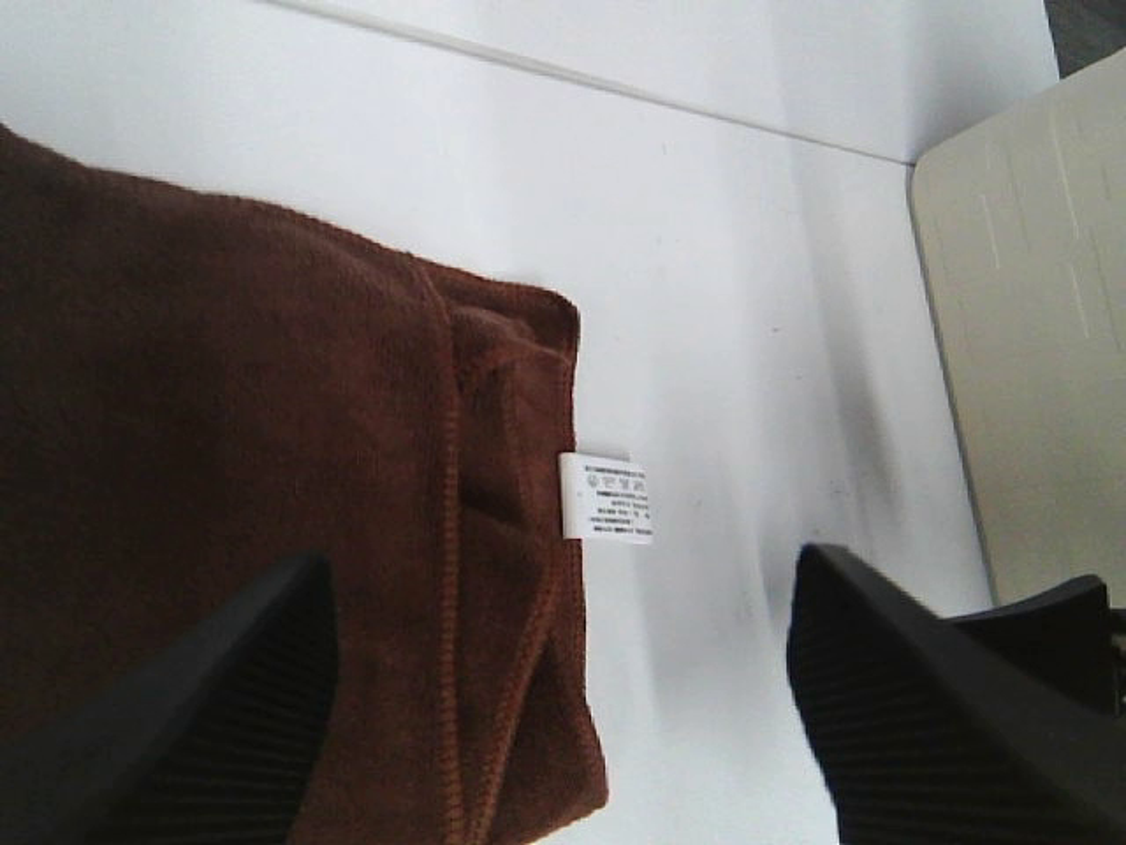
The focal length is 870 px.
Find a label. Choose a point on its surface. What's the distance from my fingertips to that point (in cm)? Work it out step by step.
Where the fingertips would meet: at (558, 612), depth ~ 12.1 cm
Label: at (607, 499), depth ~ 26.0 cm
Forward = object depth - fingertip depth = 26.0 - 12.1 = 13.9 cm
Right of the fingertips ~ 1.5 cm
Down from the fingertips ~ 0.3 cm
Straight-line distance = sqrt(forward**2 + right**2 + down**2) = sqrt(13.9**2 + 1.5**2 + 0.3**2) = 14.0 cm
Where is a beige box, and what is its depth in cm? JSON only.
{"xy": [1038, 317], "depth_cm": 37.1}
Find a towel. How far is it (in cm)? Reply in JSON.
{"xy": [231, 405], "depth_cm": 19.7}
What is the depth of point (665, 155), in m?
0.328
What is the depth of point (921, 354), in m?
0.407
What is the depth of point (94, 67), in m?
0.209
